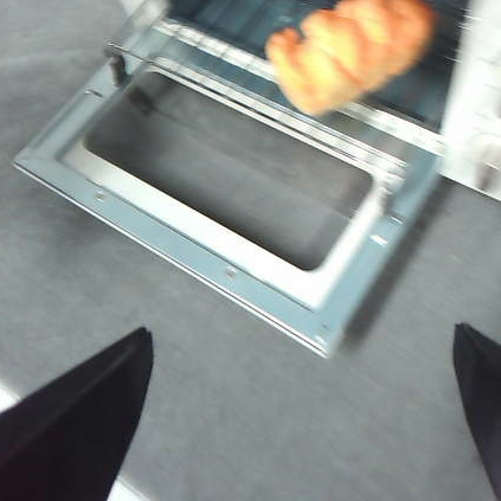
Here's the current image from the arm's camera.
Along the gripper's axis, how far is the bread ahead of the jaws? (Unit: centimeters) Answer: Along the tool axis, the bread sits beyond the tool tip by 25.0cm.
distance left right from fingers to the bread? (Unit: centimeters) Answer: Taken left-right from the claw, the bread is located 3.1cm to the right.
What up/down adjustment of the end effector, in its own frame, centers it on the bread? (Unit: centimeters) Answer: From the hand camera's perspective, the bread is offset from the gripper centerline by 5.2cm up.
